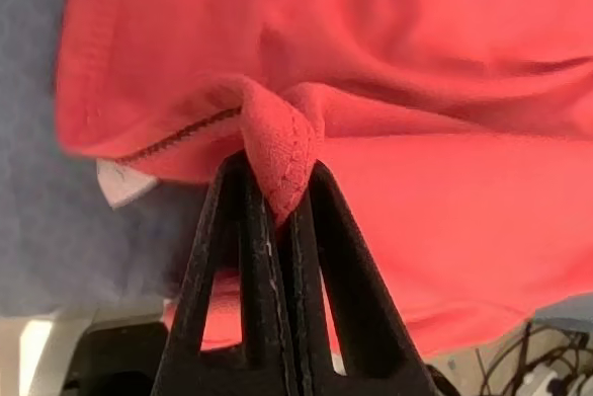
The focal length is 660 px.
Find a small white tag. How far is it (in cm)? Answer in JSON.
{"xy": [124, 183], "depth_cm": 19.3}
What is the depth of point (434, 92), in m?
0.227
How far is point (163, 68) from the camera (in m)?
0.183
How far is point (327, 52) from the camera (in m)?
0.207
